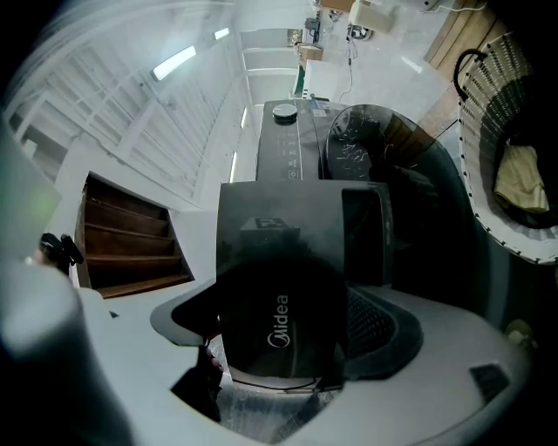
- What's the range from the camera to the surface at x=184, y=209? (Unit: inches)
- 75 inches or so.
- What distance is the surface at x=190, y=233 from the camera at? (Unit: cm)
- Somewhere near 164 centimetres.
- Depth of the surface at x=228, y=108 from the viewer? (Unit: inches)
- Depth: 131 inches.
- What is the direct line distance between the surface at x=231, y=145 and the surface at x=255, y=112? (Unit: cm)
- Best guess: 276 centimetres.
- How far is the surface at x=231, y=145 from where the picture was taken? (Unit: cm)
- Roughly 400 centimetres.
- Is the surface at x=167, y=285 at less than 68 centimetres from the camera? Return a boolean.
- false
